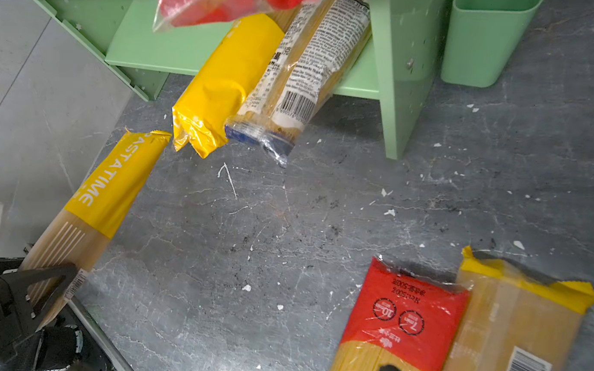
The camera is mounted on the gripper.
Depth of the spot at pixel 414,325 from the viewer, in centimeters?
It's about 29 centimeters away.

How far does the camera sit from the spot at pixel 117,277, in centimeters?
It's about 45 centimeters away.

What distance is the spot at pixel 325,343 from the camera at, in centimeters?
About 33 centimeters from the camera.

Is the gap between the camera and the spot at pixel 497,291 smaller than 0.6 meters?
yes

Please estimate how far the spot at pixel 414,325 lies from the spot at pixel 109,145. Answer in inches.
Best guess: 25 inches.

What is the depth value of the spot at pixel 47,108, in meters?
0.54 meters, roughly.

